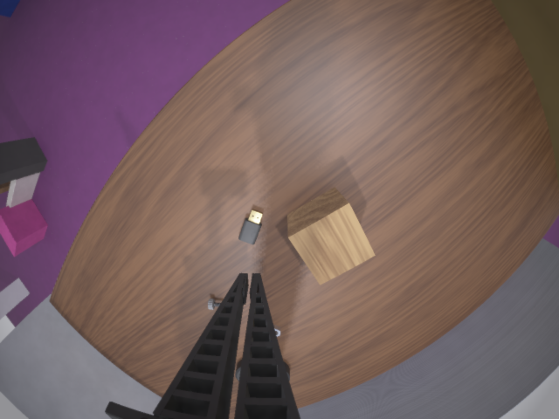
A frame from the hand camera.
How far is the bolt at [212, 304] from where the picture was taken? I need it in millimetres.
roughly 276 millimetres
How far back from the lens is the cube at [328, 236]? I need it in millimetres.
roughly 194 millimetres
Are the camera and the USB stick at [251, 227] separated by more than 380 millimetres? Answer yes or no.
no
